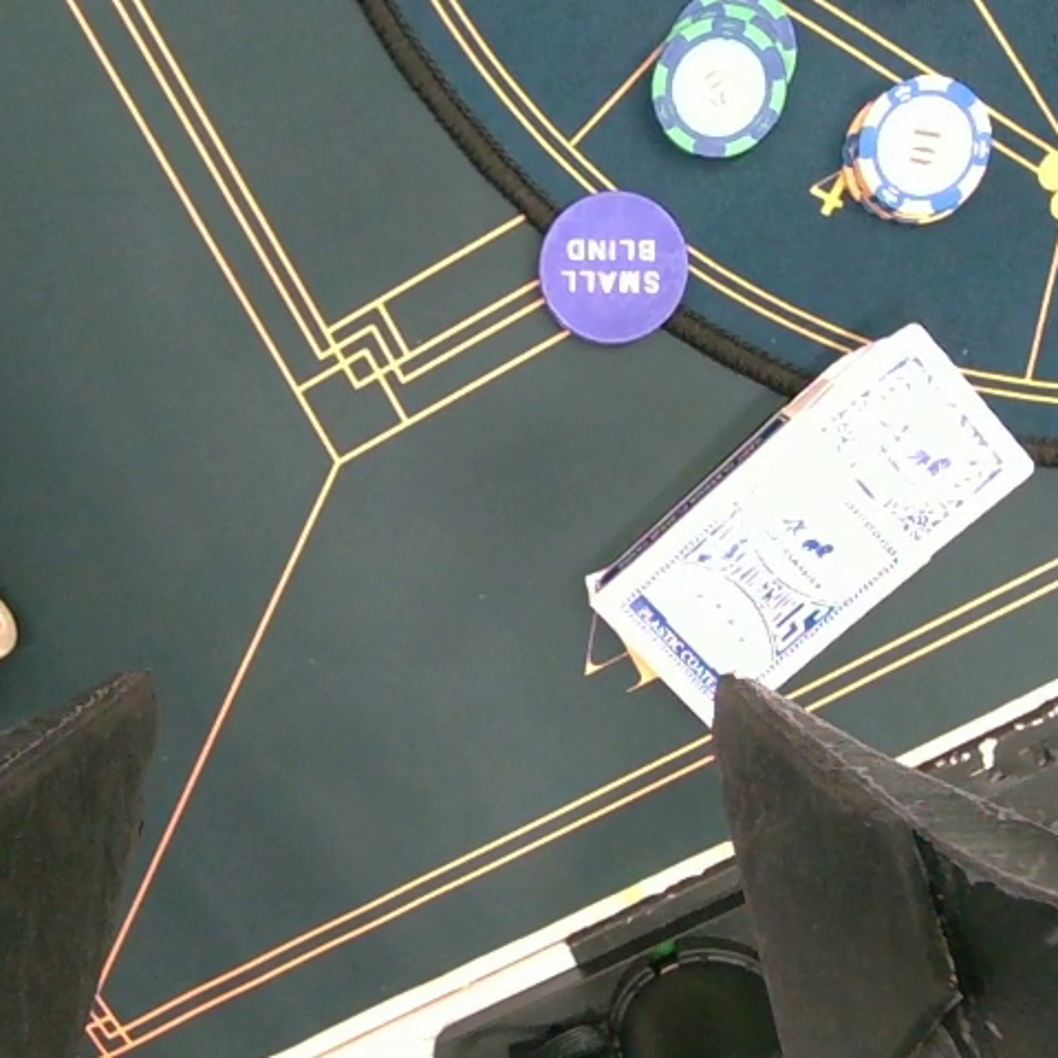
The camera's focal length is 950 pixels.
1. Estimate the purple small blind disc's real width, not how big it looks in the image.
1.9 inches
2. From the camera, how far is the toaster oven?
I don't see a toaster oven.
